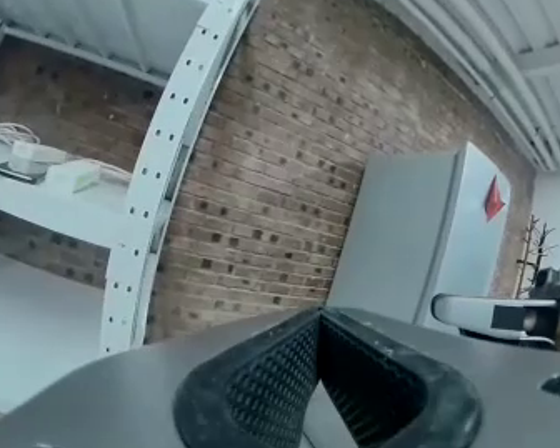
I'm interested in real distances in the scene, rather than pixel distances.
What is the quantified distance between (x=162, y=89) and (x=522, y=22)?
94.31 inches

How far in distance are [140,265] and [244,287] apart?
0.828 meters

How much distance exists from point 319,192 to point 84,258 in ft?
3.501

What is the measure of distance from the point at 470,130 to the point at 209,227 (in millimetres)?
2089

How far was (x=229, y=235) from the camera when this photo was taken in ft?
3.596

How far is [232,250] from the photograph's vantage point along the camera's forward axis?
43.83 inches

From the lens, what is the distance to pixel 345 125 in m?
1.202

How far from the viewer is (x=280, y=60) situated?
102.0cm

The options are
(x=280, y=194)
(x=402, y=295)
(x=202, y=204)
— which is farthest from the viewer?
(x=280, y=194)

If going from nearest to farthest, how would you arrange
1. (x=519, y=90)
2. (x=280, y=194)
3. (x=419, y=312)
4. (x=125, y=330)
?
(x=125, y=330) < (x=419, y=312) < (x=280, y=194) < (x=519, y=90)

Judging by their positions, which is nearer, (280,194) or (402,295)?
(402,295)

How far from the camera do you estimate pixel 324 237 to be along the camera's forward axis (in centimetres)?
126.7

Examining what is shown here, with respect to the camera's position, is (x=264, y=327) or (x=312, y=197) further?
(x=312, y=197)

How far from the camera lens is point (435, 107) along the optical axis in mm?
1427

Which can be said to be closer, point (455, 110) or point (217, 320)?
point (217, 320)

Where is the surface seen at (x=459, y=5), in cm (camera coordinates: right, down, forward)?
(97.0, -119.5, 85.9)

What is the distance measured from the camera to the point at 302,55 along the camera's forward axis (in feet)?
3.445

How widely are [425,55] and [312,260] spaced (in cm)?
159.0

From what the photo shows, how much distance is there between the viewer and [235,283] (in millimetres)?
1146

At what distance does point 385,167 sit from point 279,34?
81.7cm

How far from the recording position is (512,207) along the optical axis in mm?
2134

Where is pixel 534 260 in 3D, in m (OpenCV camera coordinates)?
(2.970, 0.558, 2.137)

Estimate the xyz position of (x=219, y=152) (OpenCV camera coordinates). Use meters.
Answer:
(-0.258, -0.293, 1.015)
